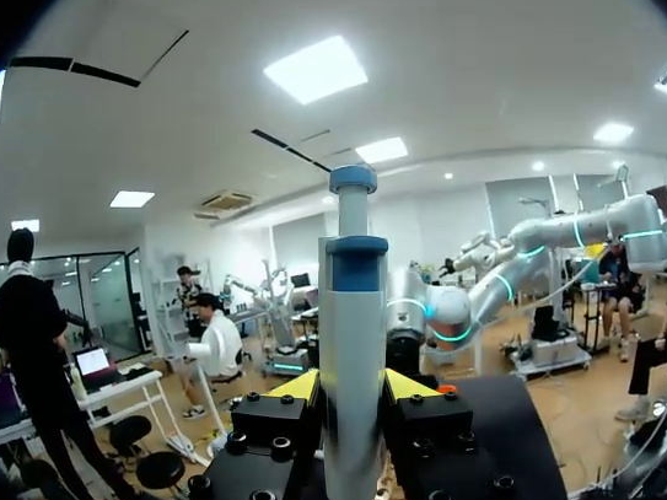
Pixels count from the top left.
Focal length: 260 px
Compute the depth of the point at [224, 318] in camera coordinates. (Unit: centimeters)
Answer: Roughly 221.4cm.
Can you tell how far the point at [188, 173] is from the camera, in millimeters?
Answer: Roughly 2780mm.
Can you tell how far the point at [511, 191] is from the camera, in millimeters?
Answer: Roughly 4425mm.
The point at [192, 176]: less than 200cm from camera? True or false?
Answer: False.
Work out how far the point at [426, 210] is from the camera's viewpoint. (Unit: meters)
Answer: Roughly 5.145m.
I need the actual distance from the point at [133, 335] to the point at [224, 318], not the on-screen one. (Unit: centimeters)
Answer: Roughly 404.7cm.
